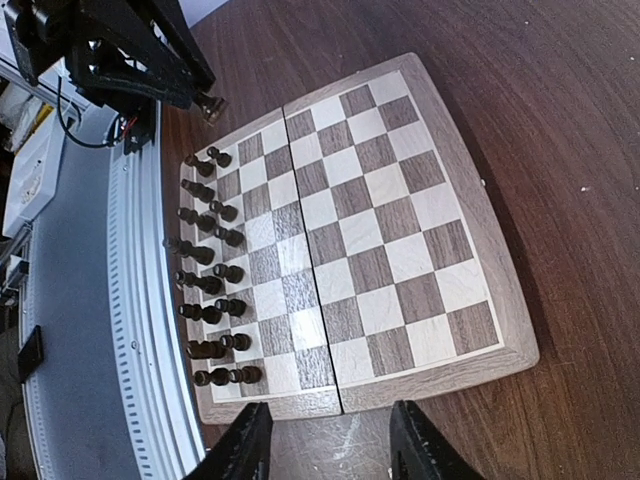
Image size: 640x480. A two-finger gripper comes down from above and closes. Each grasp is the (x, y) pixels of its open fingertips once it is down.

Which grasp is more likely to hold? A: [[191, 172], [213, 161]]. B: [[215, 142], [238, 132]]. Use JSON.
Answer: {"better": "A", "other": "misses"}

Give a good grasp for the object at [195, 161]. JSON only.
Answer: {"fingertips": [[194, 181], [211, 154]]}

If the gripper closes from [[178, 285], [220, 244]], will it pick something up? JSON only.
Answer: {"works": false, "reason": "slips"}

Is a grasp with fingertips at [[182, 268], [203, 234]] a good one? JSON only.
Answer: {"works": true}

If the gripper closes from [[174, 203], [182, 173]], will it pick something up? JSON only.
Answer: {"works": false, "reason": "misses"}

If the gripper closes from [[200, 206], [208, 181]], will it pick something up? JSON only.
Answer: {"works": true}

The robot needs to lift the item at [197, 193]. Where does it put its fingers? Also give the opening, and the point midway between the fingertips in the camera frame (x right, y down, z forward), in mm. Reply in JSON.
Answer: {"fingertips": [[198, 210], [205, 178]], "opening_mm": 35, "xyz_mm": [-124, -44, 328]}

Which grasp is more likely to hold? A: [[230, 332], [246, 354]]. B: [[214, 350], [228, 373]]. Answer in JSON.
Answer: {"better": "A", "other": "misses"}

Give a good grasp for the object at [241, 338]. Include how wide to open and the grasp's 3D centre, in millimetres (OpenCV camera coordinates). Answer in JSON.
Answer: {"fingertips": [[227, 349], [254, 334]], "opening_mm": 31, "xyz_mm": [-69, 86, 266]}

